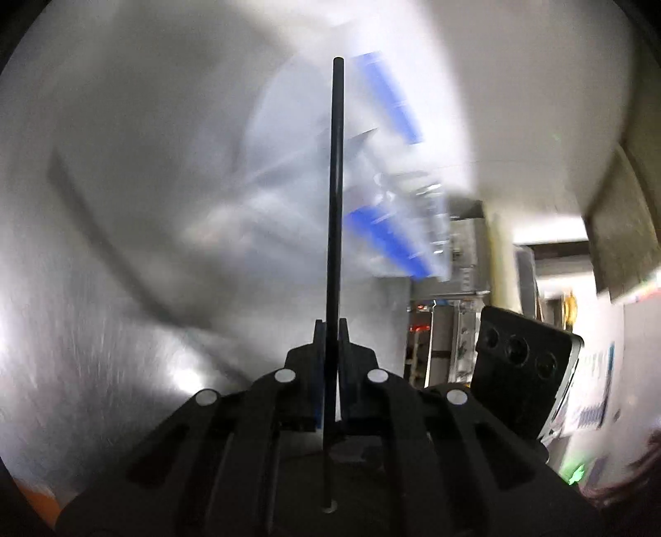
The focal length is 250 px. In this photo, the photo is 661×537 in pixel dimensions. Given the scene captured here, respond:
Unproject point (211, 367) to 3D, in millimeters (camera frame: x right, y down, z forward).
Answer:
(-104, 85, 199)

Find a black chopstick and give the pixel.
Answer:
[336,186]

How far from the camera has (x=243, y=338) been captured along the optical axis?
0.236 metres

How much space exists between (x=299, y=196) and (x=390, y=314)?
1.218 feet

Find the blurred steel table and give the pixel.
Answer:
(103, 248)

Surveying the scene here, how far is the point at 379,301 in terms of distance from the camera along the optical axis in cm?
52.6

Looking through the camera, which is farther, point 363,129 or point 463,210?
point 463,210

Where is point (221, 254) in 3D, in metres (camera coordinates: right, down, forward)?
(-0.099, -0.016, 0.220)

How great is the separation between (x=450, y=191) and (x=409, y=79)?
376 millimetres

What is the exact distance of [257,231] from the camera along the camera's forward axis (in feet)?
0.849

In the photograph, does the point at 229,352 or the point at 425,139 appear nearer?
the point at 229,352

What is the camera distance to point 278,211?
287mm

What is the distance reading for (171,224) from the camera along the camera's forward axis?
0.578 ft

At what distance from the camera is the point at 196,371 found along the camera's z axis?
7.35 inches

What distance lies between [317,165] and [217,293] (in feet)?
0.809

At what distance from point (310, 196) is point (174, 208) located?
200 millimetres

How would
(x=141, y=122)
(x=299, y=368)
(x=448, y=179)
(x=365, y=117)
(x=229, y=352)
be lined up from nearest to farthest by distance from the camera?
(x=299, y=368) < (x=141, y=122) < (x=229, y=352) < (x=365, y=117) < (x=448, y=179)

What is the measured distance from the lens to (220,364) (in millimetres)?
209

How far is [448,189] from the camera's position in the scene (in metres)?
0.638
